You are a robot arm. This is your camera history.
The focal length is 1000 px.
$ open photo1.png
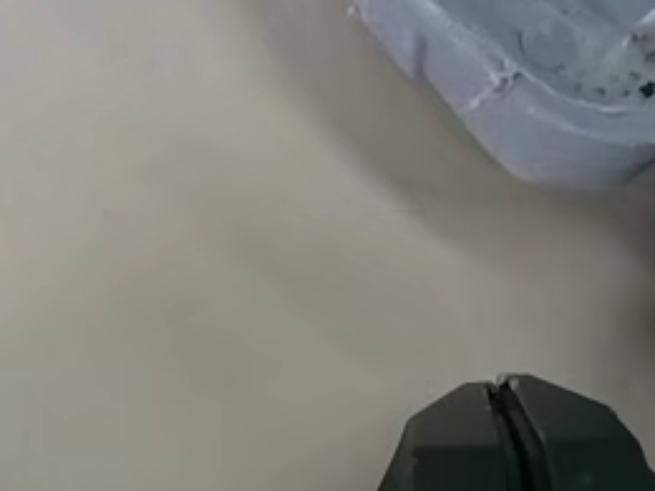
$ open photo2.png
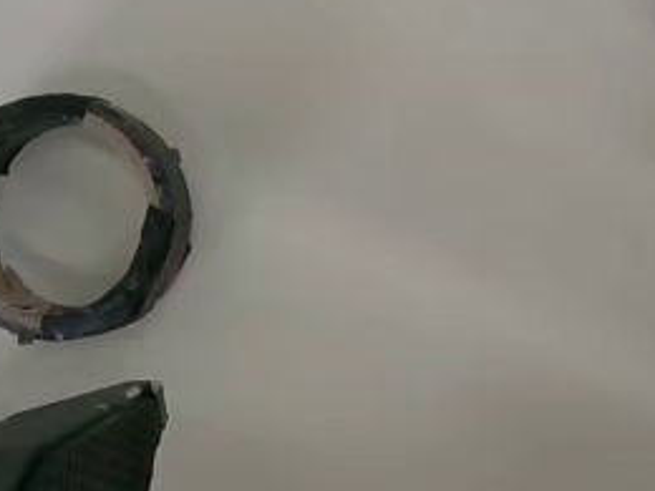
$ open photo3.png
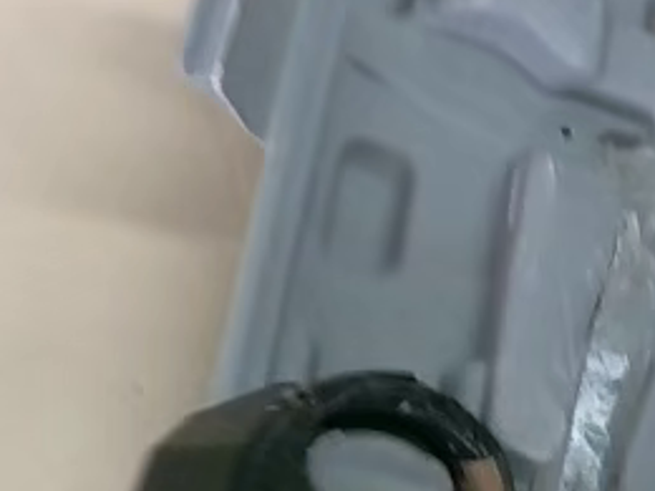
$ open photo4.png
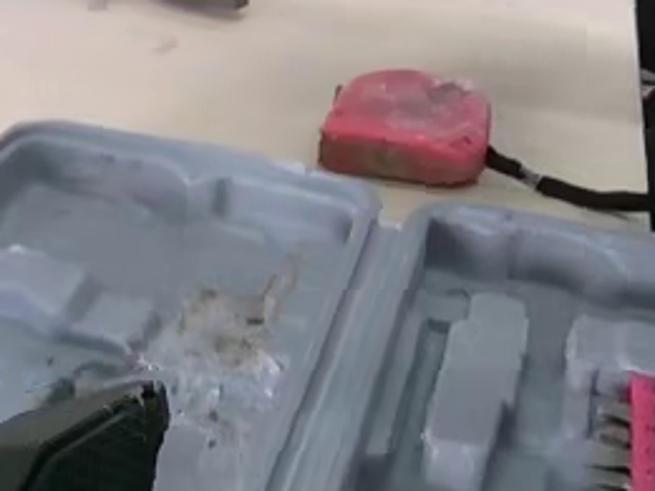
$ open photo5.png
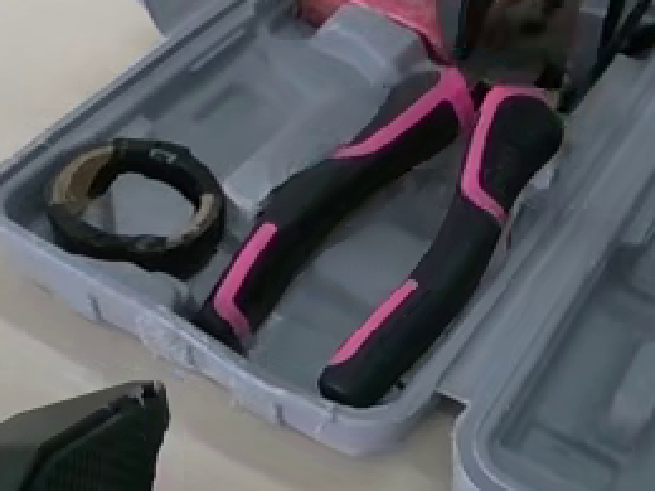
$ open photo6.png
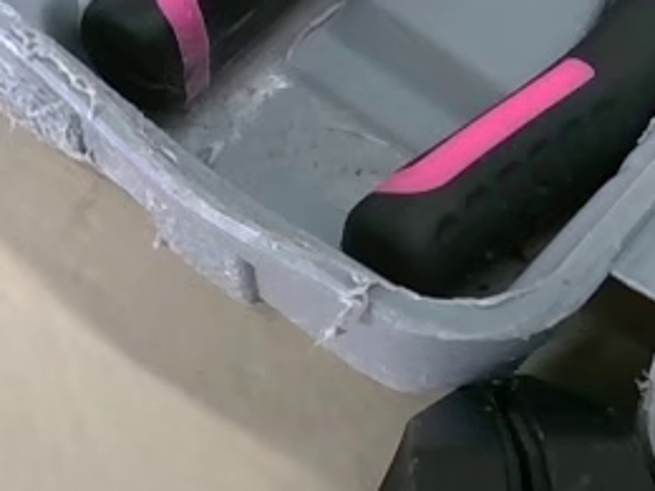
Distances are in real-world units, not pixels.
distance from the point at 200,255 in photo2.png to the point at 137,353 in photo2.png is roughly 0.022 meters
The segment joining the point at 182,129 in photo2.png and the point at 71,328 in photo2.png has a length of 0.041 meters.
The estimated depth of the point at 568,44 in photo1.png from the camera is 0.130 meters.
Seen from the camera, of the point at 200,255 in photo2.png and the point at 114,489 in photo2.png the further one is the point at 200,255 in photo2.png.
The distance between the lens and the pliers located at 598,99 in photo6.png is 0.104 meters.
